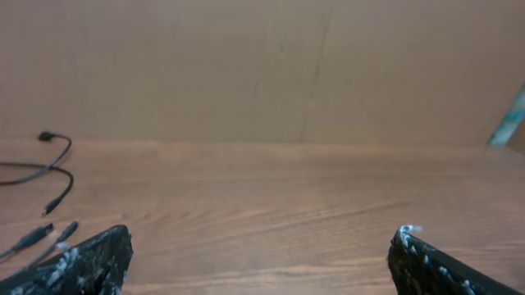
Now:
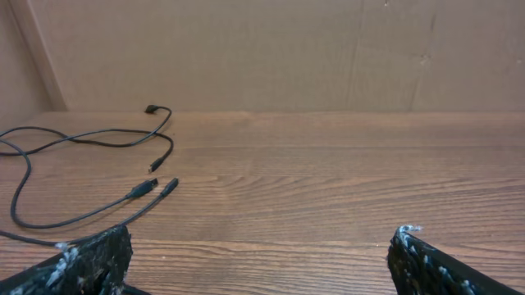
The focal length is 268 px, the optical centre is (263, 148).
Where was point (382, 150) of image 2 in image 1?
[276, 181]
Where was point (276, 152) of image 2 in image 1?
[183, 186]
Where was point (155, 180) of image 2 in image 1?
[50, 225]
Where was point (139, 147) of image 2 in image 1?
[30, 185]
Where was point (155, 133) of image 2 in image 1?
[51, 167]
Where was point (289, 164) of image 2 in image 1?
[195, 198]
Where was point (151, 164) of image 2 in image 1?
[45, 206]
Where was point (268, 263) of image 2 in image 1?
out of view
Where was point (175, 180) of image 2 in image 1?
[75, 224]
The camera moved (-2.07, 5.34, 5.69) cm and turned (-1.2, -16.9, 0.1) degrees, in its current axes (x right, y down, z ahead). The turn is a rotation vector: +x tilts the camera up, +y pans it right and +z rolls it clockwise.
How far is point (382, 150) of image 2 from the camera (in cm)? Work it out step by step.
Same point in image 1: (276, 181)
Lens distortion: small
Corrected for the turn = (276, 181) rotated by (1.2, 16.9, -0.1) degrees = (359, 177)
Shift in y = 177 - 150 = 27 px
Pixels from centre = 177 - 148 = 29 px
Depth = (focal length · move down - pixels from centre · move ahead) / shift = (268 · 5.34 - 29 · 5.69) / 27 = (1431.12 - 165.01) / 27 = 1266.11 / 27 = 46.9 cm
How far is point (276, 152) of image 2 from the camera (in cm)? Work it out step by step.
Same point in image 1: (183, 186)
Lens distortion: small
Corrected for the turn = (183, 186) rotated by (1.2, 16.9, -0.1) degrees = (264, 179)
Shift in y = 179 - 152 = 27 px
Pixels from centre = 179 - 148 = 31 px
Depth = (focal length · move down - pixels from centre · move ahead) / shift = (268 · 5.34 - 31 · 5.69) / 27 = (1431.12 - 176.39) / 27 = 1254.73 / 27 = 46.5 cm
